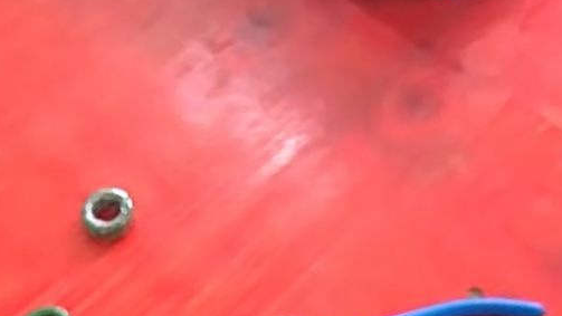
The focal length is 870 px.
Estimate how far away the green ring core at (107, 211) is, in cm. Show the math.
Opposite edges: (107, 187), (107, 241)
True span ≈ 3.3 cm
Span in the image = 241 − 187 = 54 px
Distance from the camera = focal length × true span ÷ span in the image = 870 × 3.3 ÷ 54 = 53.2 cm
